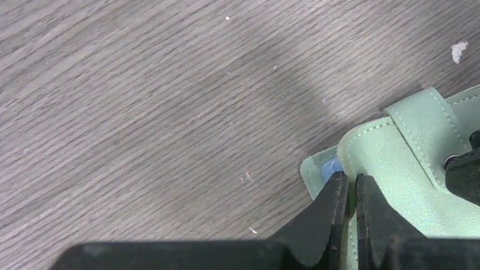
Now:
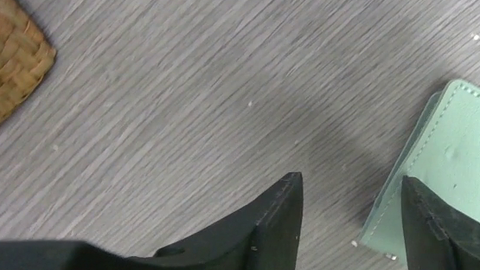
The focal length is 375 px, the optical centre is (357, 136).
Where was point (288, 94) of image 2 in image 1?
[272, 14]
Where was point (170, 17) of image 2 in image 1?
out of view
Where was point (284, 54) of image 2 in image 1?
out of view
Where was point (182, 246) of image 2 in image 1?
on the gripper
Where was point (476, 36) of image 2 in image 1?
out of view
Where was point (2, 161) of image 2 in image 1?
out of view
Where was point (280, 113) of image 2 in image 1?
[261, 33]
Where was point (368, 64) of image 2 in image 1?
out of view
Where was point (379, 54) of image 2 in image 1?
out of view
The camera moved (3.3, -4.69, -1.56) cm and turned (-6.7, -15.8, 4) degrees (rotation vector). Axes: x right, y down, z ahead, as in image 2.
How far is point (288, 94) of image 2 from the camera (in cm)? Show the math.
In image 1: (272, 14)
Lens distortion: small
With the camera's turn undone = (272, 14) rotated by (6.7, 15.8, -4) degrees = (365, -30)
Disparity in y = -30 - 94 = -124 px
Pixels from centre = -30 - 136 = -166 px
Depth = (focal length * move down - pixels from centre * move ahead) / disparity = (375 * (-4.69) - (-166) * (-1.56)) / (-124) = (-1758.75 - 258.96) / (-124) = -2017.71 / (-124) = 16.3 cm
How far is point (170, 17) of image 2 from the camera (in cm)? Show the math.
In image 1: out of view, so can't triangulate
Estimated depth: about 15.9 cm
